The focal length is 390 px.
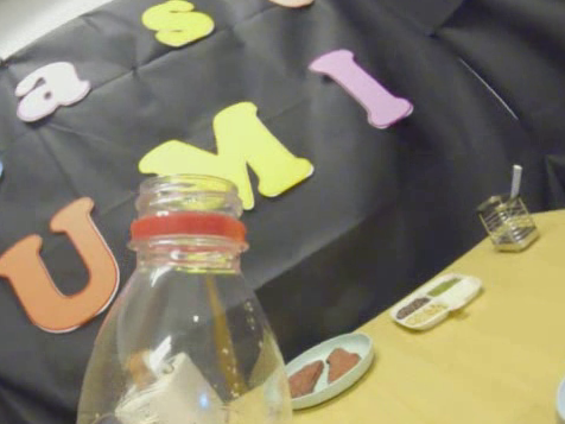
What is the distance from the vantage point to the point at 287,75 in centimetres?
101.5

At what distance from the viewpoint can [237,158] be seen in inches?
36.38

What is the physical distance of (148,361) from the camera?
78mm

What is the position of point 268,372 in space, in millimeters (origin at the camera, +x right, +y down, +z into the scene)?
(-2, 45, 89)

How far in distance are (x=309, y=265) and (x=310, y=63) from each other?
0.645 metres

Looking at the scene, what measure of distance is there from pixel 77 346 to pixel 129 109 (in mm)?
707

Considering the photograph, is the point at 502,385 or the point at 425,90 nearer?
the point at 502,385

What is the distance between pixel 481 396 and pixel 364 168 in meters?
0.673

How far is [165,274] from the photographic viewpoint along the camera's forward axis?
0.092 meters

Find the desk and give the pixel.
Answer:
(548, 368)

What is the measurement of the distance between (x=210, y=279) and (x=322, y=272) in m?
0.771

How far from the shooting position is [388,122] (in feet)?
3.255

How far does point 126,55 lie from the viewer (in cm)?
101.3

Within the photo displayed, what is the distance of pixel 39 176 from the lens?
34.48 inches

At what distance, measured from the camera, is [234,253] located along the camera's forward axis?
0.337ft

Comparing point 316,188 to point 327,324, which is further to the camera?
point 316,188

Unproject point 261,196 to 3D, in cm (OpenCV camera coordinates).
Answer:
(-4.6, -4.1, 89.5)
